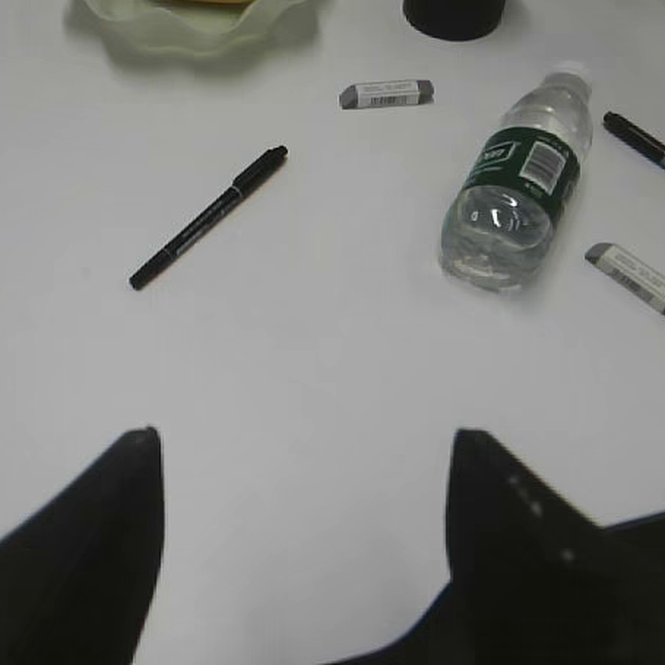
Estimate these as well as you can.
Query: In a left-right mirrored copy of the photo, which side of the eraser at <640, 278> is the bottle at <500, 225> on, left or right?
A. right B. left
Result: A
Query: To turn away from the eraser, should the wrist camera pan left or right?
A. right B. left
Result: B
